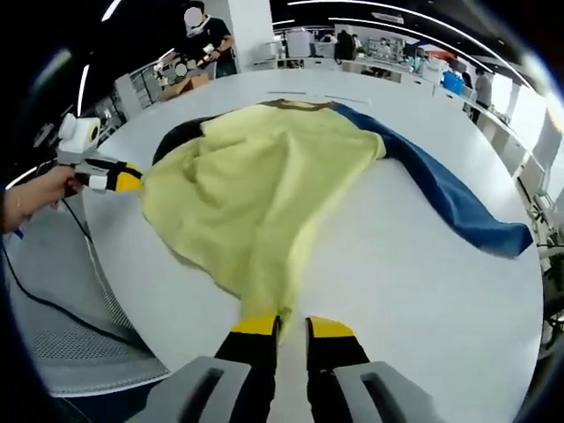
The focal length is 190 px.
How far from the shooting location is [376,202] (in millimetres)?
168

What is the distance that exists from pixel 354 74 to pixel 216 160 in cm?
88.0

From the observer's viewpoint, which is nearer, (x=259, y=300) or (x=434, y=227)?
(x=259, y=300)

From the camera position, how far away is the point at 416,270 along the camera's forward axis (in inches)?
4.90

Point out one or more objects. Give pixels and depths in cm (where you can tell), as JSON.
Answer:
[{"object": "cable", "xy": [61, 305]}, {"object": "blue sleeve", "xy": [448, 206], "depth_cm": 15.2}]

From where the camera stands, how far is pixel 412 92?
0.50 meters

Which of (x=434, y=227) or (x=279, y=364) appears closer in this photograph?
(x=279, y=364)

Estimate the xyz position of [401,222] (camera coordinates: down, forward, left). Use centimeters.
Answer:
(-0.6, 15.4, -10.6)

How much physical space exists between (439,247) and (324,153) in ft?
0.52

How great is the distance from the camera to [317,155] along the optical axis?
19.8cm

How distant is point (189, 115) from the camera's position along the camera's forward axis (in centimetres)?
43.2

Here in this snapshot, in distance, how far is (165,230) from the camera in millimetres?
171

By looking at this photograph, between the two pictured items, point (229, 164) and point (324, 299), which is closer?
point (324, 299)

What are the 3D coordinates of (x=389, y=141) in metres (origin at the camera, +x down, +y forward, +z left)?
(-0.119, 0.209, -0.136)

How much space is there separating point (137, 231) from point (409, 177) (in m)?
0.35

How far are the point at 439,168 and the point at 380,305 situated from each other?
0.734ft

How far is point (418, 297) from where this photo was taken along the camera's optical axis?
0.11 metres

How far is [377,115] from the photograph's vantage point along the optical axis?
302 mm
